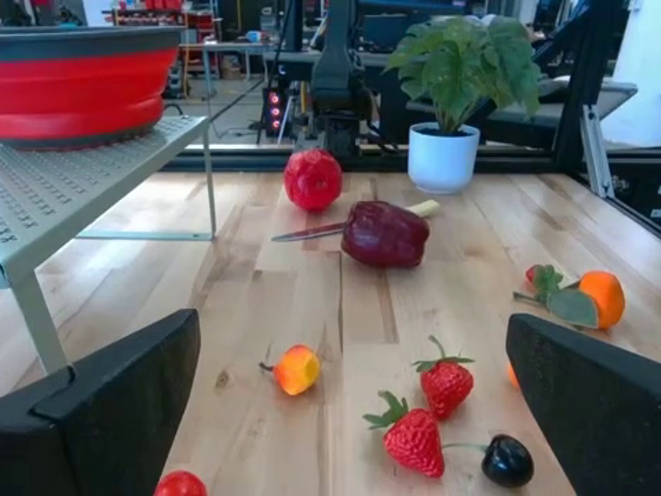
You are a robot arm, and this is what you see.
Across and up/down, how far is the strawberry @ column 413, row 448 from where the TCP is pointing (cm)? Leave out the unit. Use signs: + is left and up. [-4.2, -12.3]
How far forward along the approach axis does the strawberry @ column 413, row 448 sit relative to the gripper's fingertips (cm)? Leave out the unit. 9.0
